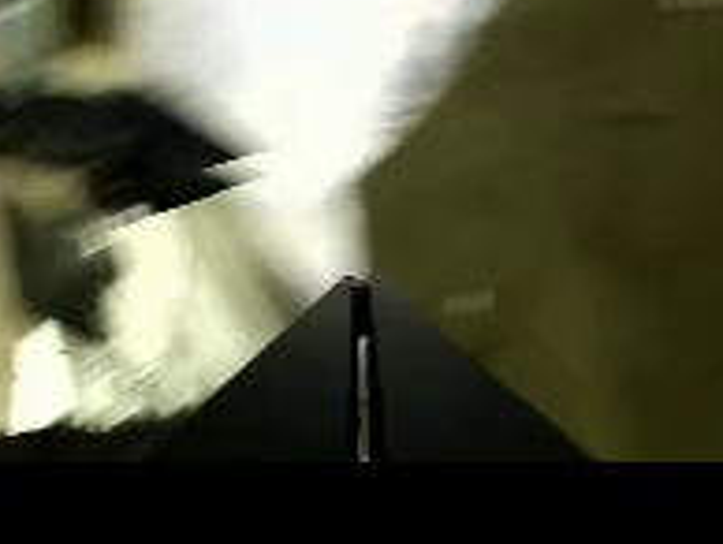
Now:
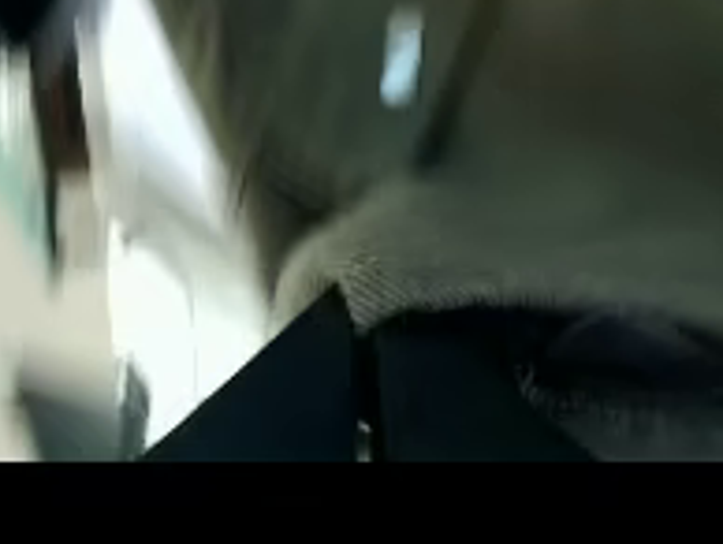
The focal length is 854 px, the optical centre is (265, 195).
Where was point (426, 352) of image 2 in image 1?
on the gripper
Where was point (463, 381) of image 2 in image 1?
on the gripper
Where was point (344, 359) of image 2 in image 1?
on the gripper
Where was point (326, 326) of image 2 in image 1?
on the gripper
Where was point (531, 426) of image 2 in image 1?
on the gripper
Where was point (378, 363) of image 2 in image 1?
on the gripper
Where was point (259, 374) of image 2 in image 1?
on the gripper
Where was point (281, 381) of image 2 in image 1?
on the gripper
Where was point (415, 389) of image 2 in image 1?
on the gripper
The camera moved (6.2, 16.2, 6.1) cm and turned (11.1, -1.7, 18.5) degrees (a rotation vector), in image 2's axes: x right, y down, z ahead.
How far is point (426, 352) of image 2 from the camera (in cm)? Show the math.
Match in image 1: it moves with the camera, so can't triangulate
Depth by eye: about 12.8 cm
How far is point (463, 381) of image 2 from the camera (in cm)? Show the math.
Match in image 1: it moves with the camera, so can't triangulate
Depth by eye: about 11.8 cm
